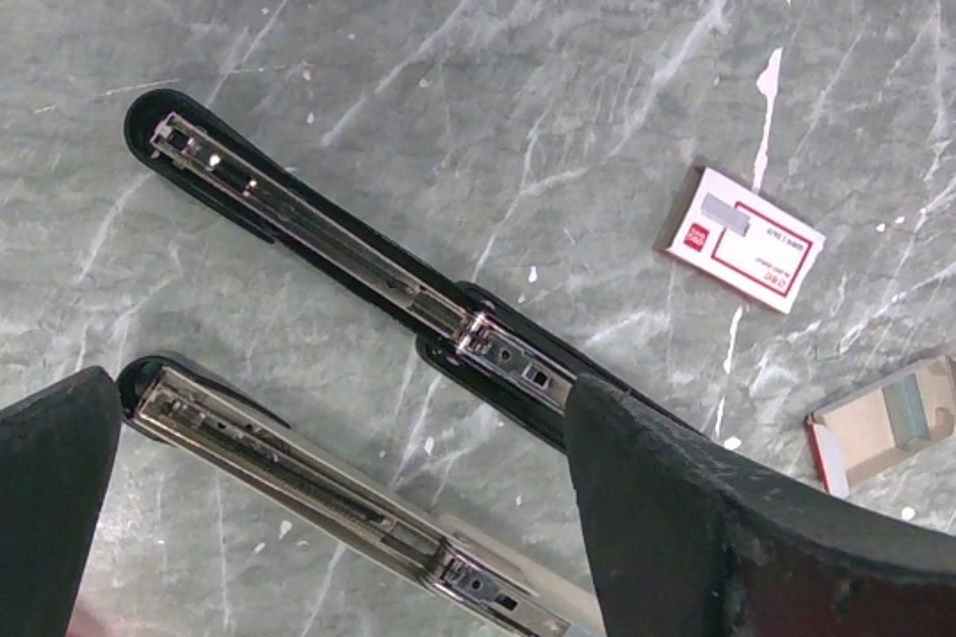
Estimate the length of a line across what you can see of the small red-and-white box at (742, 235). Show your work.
Physical size ≈ 3.9 cm
Endpoints: (718, 280), (763, 199)
Size in the image = √((763 − 718)² + (280 − 199)²) = 93 px
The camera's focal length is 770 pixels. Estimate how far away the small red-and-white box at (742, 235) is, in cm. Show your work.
Depth = focal length × physical size ÷ size in the image = 770 × 3.9 ÷ 93 = 32.3 cm
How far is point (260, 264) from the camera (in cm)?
29.5
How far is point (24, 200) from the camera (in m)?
0.274
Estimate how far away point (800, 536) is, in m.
0.073
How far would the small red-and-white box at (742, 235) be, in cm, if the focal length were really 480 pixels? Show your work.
Depth = focal length × physical size ÷ size in the image = 480 × 3.9 ÷ 93 = 20.1 cm
